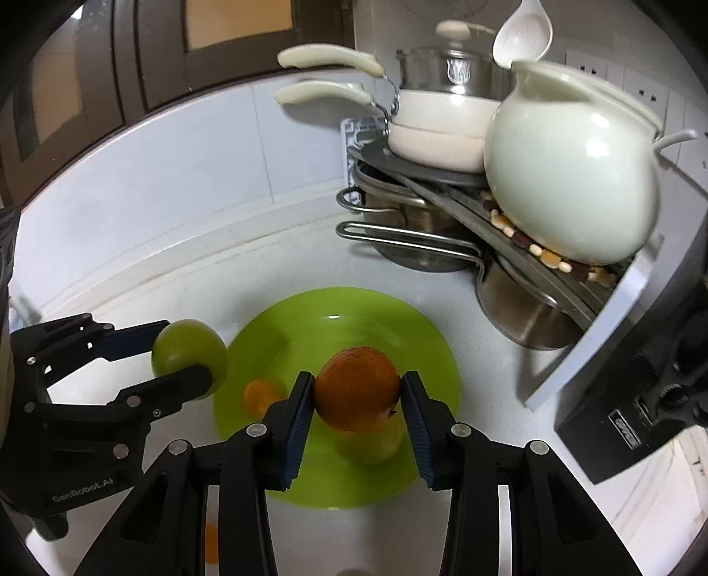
Input: From the camera's view, does putting your hand on the right side of the yellow-green fruit at (188, 343) and pushing move the yellow-green fruit at (188, 343) toward the orange at (357, 387)?
a: yes
b: no
Output: b
Input: Which way, right or left in the image, would the yellow-green fruit at (188, 343) be shoved if the orange at (357, 387) were pushed straight into it?
a: left
b: right
Output: a
